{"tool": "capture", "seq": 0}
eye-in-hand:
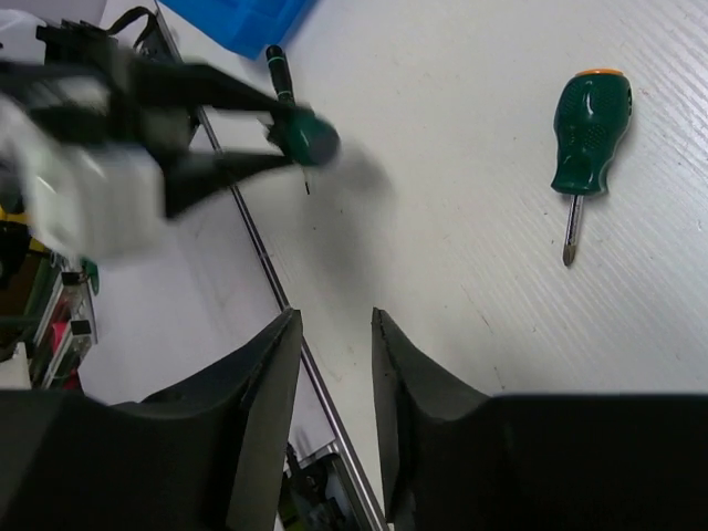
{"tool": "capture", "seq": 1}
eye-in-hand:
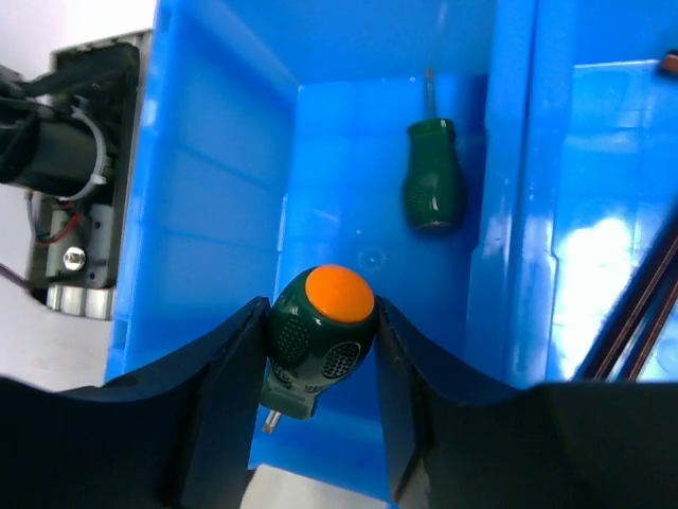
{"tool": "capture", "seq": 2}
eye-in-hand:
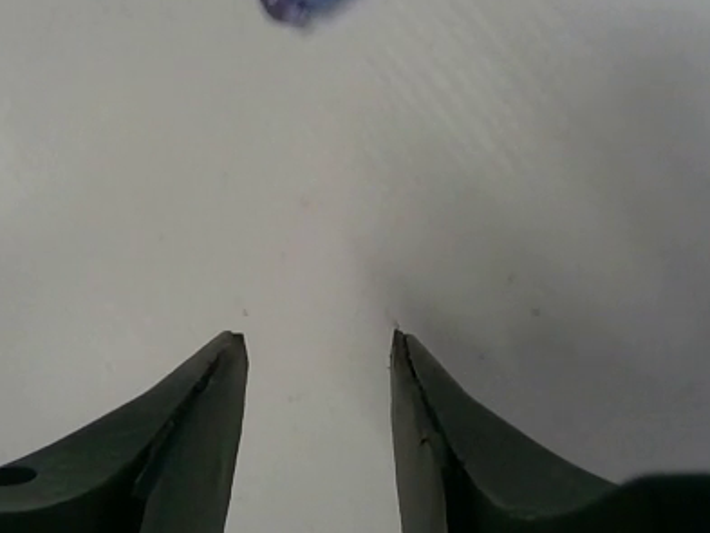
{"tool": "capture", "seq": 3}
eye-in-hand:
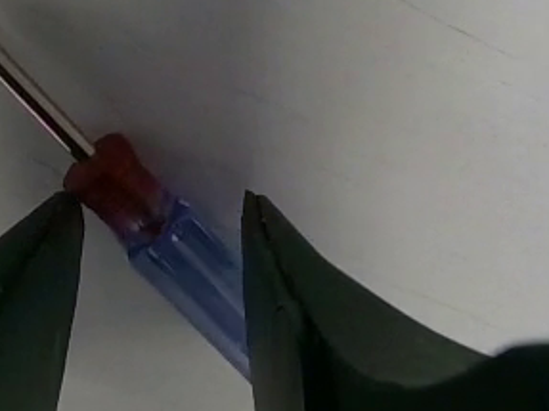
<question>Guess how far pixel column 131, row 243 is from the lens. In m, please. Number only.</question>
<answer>0.149</answer>
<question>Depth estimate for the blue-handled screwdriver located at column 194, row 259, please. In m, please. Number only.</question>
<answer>0.153</answer>
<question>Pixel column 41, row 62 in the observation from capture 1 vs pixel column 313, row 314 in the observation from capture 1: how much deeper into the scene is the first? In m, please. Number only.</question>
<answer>0.256</answer>
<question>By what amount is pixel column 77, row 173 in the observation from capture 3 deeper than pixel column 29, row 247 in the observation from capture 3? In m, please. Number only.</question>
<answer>0.032</answer>
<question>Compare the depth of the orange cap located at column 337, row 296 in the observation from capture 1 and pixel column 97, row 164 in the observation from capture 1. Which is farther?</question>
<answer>pixel column 97, row 164 in the observation from capture 1</answer>
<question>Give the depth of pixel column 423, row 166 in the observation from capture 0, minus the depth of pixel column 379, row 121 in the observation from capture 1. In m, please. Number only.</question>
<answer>0.055</answer>
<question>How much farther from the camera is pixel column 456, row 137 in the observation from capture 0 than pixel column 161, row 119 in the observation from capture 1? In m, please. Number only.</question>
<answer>0.112</answer>
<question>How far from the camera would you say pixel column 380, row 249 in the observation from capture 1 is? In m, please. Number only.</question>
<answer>0.244</answer>
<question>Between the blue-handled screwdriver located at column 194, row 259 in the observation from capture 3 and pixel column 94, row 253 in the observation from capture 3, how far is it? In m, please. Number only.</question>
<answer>0.022</answer>
